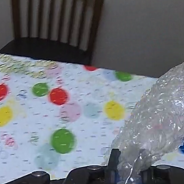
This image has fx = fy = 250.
the wooden chair @ (56, 12) vs point (29, 100) closest = point (29, 100)
point (142, 149) vs the balloon-patterned table @ (2, 86) closest = point (142, 149)
point (173, 135) vs point (96, 27) closest = point (173, 135)
point (136, 82) vs point (78, 25) closest = point (136, 82)
point (13, 33) camera distance = 1200 mm
d(point (173, 135), the balloon-patterned table @ (2, 86)) = 442 mm
